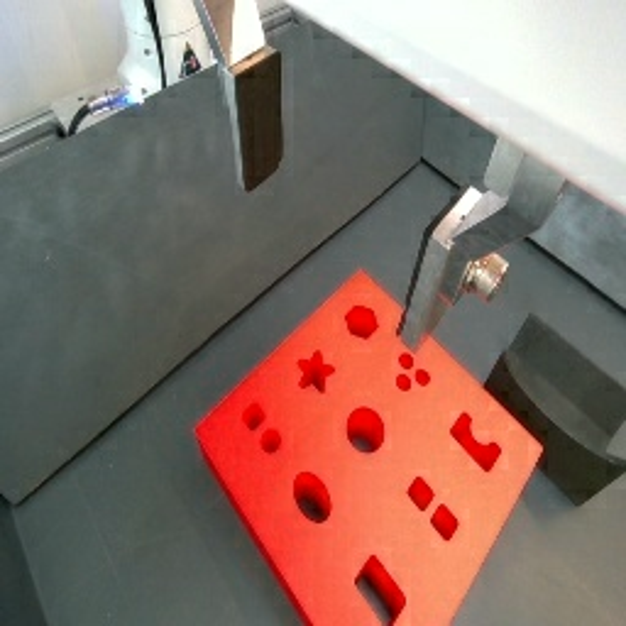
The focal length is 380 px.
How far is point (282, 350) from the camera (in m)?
0.39
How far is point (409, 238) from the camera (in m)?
0.55
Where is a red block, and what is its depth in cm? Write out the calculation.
Position in the image: (375, 480)
Opposite edges: (275, 571), (469, 377)
Span in the image = sqrt((469 - 275)^2 + (571 - 377)^2) = 274 px
Physical span: about 22.6 cm
Depth = focal length * physical span / span in the image = 380 * 22.6 / 274 = 31.3 cm
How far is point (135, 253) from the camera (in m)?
0.38
